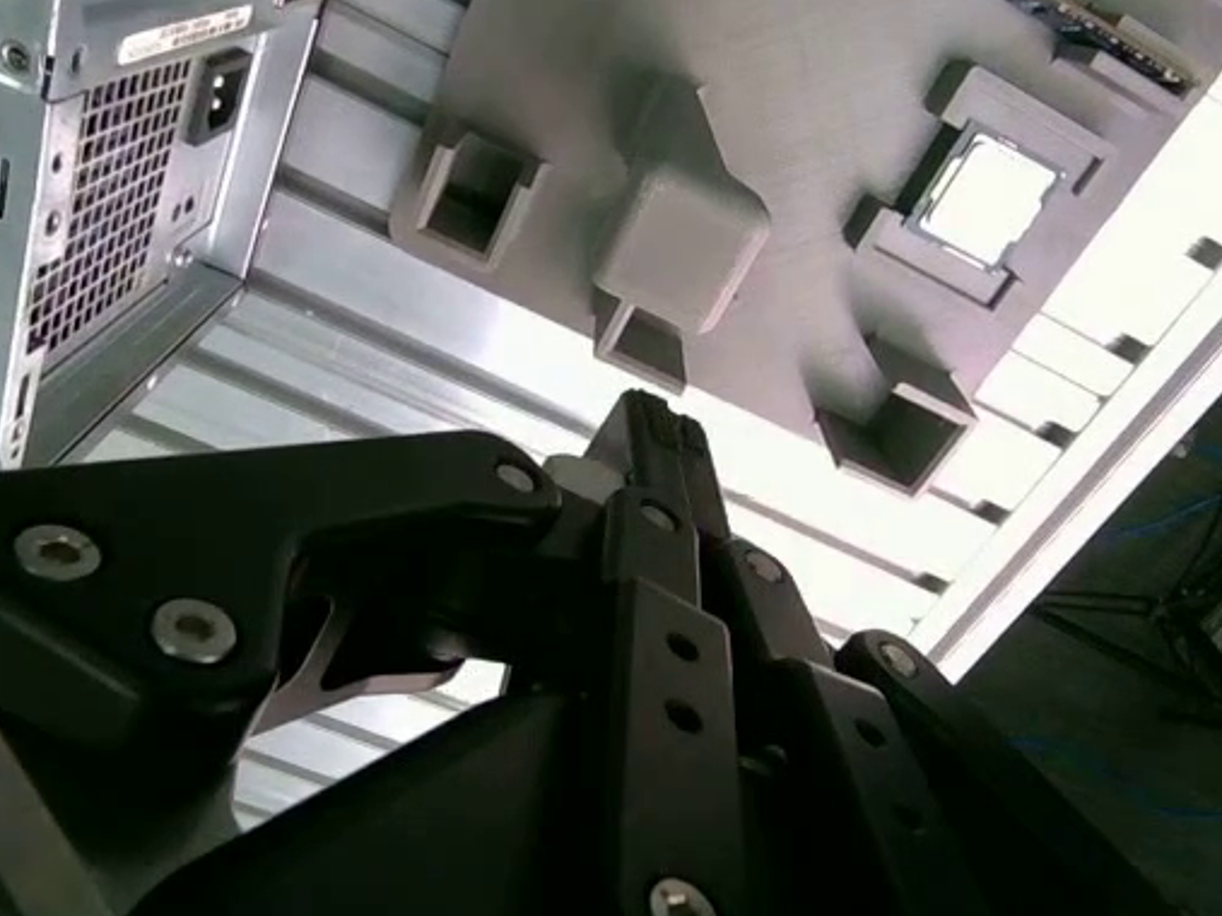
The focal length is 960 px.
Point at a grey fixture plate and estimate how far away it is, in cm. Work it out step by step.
Location: (818, 42)
Edges: (471, 7), (1054, 285)
Size in the image = sqrt((1054 - 471)**2 + (285 - 7)**2) = 646 px
Real size ~ 21.7 cm
Depth = focal length * real size / size in the image = 960 * 21.7 / 646 = 32.2 cm
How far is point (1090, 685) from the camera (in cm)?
148.1
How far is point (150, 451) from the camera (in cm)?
38.8
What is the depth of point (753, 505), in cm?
39.2
